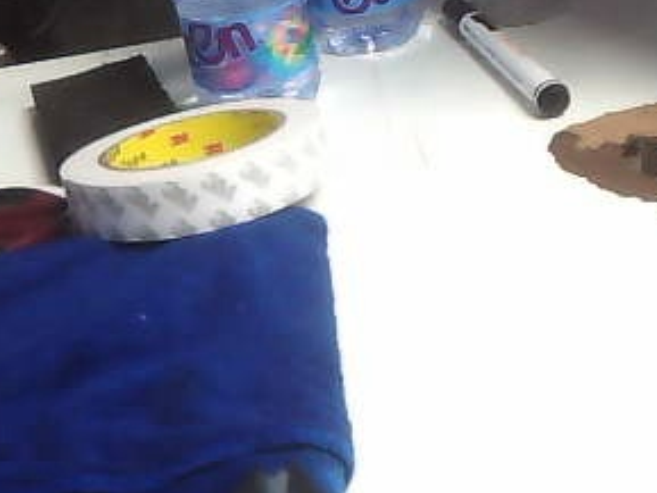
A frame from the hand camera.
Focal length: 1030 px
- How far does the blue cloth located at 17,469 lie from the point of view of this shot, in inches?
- ~13.0 in
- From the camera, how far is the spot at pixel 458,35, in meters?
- ~0.592 m
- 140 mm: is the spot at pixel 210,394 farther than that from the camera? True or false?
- true
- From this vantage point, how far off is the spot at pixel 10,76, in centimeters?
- ~66.1 cm
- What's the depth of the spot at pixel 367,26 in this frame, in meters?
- ~0.580 m
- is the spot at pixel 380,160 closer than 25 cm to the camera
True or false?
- false
